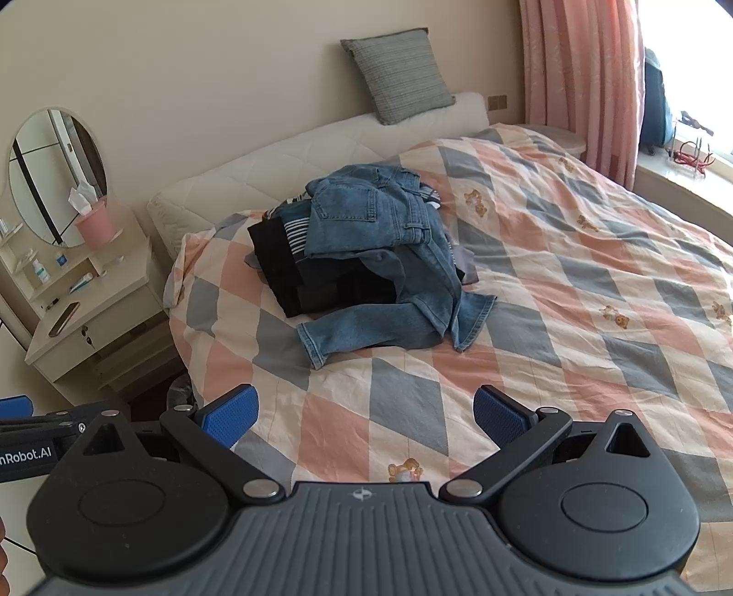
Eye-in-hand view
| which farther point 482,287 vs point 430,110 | Point 430,110 |
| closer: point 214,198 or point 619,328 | Point 619,328 |
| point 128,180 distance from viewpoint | 0.91 meters |
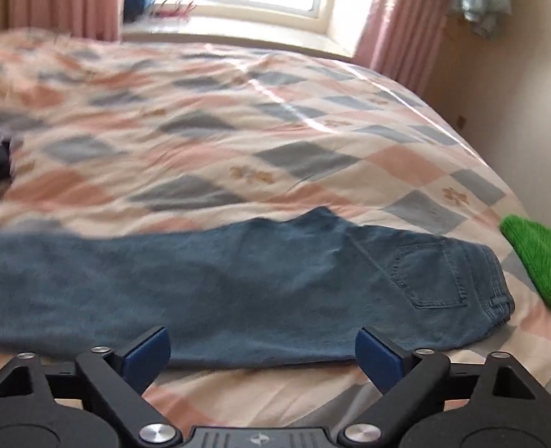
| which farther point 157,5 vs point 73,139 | Point 157,5 |
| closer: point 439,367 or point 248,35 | Point 439,367 |
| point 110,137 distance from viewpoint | 0.72 meters |
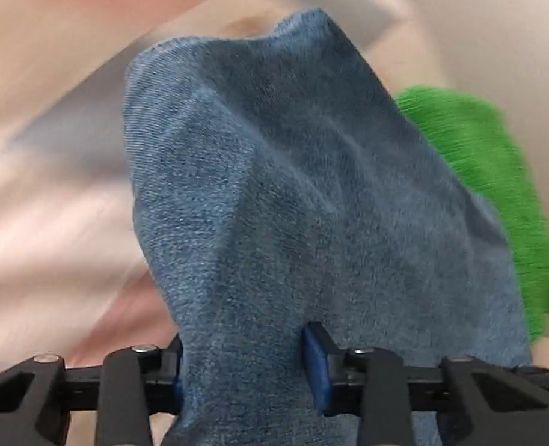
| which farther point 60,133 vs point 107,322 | Point 60,133 |
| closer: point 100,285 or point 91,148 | Point 100,285 |
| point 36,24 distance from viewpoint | 0.25 meters |
